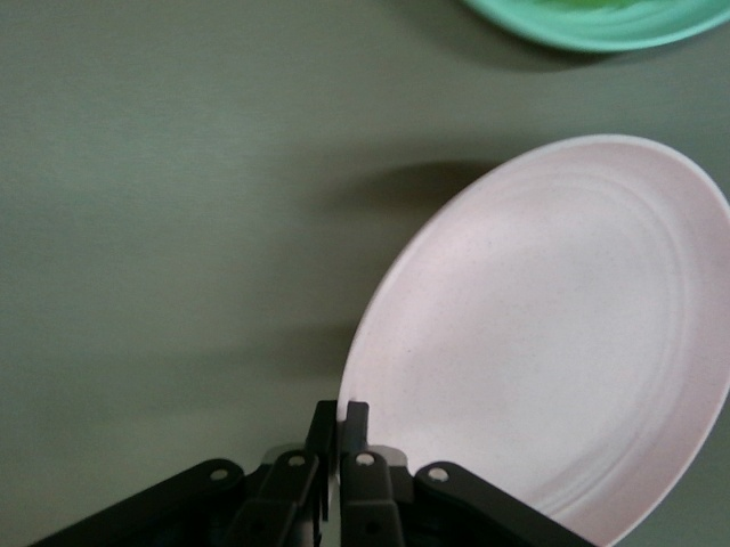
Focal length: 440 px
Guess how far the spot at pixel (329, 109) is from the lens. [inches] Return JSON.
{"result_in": 7}
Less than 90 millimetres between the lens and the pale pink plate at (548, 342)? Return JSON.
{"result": false}
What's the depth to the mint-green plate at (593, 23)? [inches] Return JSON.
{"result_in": 7}
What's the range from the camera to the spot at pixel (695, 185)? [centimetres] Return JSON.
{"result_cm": 16}
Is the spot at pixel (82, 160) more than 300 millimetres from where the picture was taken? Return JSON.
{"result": false}
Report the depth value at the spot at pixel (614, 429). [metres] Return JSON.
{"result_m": 0.20}
